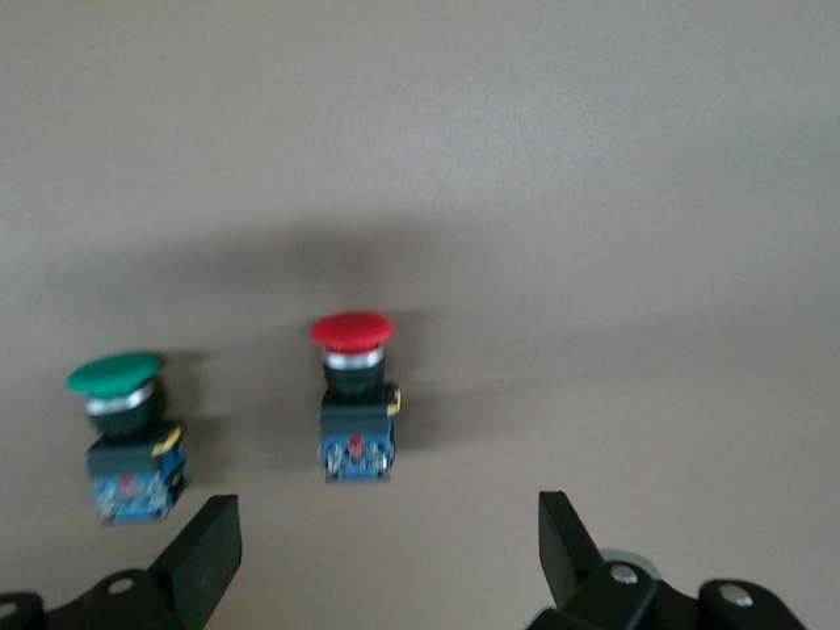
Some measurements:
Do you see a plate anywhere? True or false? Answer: False
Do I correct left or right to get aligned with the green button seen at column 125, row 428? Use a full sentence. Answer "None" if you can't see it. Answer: From the hand's current position, the green button seen at column 125, row 428 is to the left.
